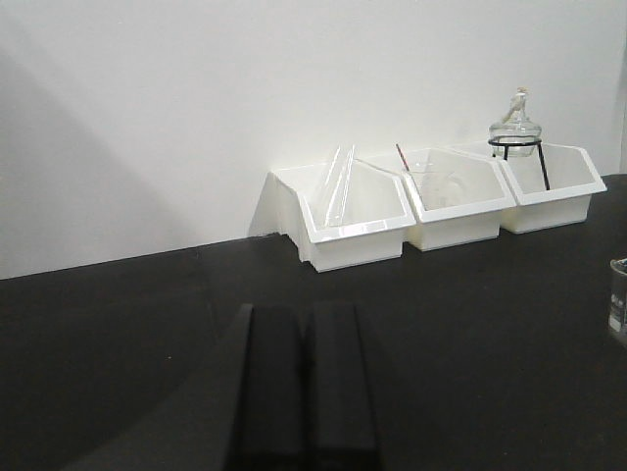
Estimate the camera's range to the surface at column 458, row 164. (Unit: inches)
31.4 inches

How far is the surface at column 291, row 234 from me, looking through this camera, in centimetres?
77.2 centimetres

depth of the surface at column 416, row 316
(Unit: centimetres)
52.5 centimetres

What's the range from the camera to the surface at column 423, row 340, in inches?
18.9 inches

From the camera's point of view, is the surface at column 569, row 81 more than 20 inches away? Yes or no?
yes

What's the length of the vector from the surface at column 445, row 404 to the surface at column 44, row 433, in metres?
0.326 metres

